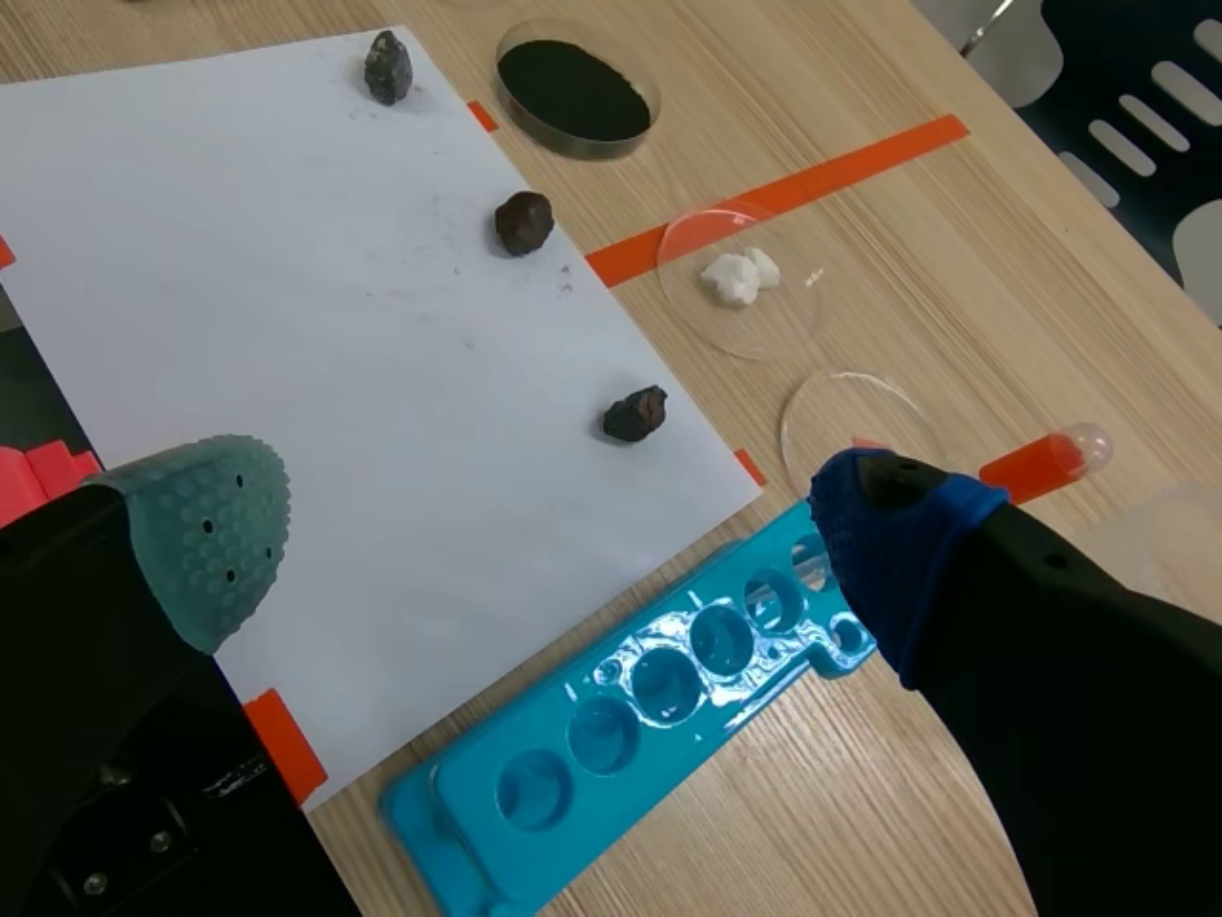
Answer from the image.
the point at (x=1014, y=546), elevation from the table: 20.7 centimetres
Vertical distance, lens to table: 26.6 centimetres
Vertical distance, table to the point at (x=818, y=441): 0.0 centimetres
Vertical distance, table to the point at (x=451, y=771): 1.9 centimetres
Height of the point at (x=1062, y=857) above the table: 20.0 centimetres
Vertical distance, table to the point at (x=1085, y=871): 20.3 centimetres
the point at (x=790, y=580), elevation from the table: 1.8 centimetres
